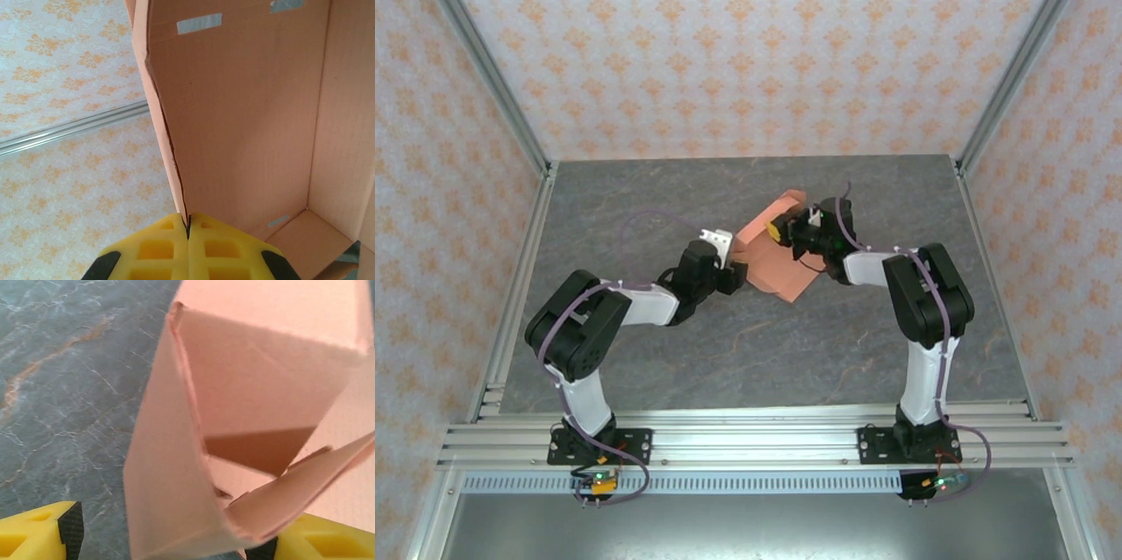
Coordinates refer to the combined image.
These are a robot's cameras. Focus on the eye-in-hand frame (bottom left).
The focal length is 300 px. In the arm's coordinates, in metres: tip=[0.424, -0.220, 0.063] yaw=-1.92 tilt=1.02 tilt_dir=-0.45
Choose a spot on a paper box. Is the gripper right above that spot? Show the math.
Paper box: pixel (255, 320)
Going straight down, the gripper lands at: (164, 515)
Error right in the picture ~ 0.007 m
Error up in the picture ~ 0.021 m
Picture right, in the arm's axes = (cos(yaw), sin(yaw)) = (cos(-1.92), sin(-1.92)) = (-0.342, -0.940)
Picture up, in the arm's axes = (-sin(yaw), cos(yaw)) = (0.940, -0.342)
Move = error right * picture right + error up * picture up = 0.007 * (-0.342, -0.940) + 0.021 * (0.940, -0.342) = (0.017, -0.014) m
Goal = tip + move = (0.424, -0.220) + (0.017, -0.014) = (0.441, -0.234) m
Length of the move = sqrt(0.017**2 + (-0.014)**2) = 0.022 m
Lined up (within 0.02 m)? 0.022 >= 0.02, so no
